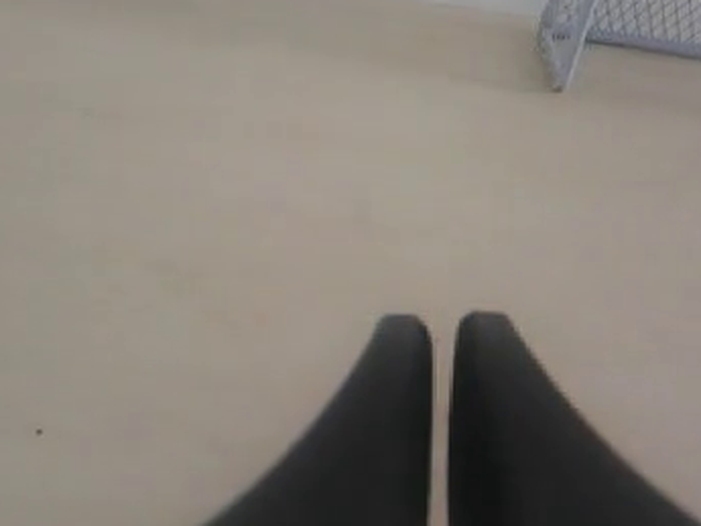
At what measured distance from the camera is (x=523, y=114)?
1.884 ft

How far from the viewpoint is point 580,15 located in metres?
0.580

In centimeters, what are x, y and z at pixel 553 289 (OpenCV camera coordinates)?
(9.2, 1.2, 44.8)

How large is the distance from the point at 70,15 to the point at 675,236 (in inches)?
14.21

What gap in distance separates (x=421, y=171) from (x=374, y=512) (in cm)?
44.1

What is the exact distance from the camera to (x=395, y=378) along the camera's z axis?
0.098m

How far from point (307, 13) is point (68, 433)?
14.45 inches

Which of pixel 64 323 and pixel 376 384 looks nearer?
pixel 376 384

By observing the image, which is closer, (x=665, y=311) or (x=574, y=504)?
(x=574, y=504)

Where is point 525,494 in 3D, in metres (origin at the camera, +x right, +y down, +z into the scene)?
(0.013, 0.017, 0.077)

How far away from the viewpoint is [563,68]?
0.600 metres

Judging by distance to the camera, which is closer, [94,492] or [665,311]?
[94,492]

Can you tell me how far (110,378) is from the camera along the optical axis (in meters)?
0.372

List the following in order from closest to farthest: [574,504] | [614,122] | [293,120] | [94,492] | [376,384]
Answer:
1. [574,504]
2. [376,384]
3. [94,492]
4. [293,120]
5. [614,122]

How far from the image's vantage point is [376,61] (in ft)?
1.968

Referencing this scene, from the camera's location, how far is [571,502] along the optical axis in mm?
76

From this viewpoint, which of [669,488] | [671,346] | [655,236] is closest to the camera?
[669,488]

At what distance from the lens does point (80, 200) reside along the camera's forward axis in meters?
0.450

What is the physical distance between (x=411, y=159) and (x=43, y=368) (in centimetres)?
22.0

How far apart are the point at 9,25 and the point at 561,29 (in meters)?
0.331

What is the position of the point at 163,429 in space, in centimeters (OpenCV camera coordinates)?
(-6.3, 5.6, 35.7)

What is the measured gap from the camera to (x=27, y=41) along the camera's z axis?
0.553 m

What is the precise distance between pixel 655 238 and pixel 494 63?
0.184 m
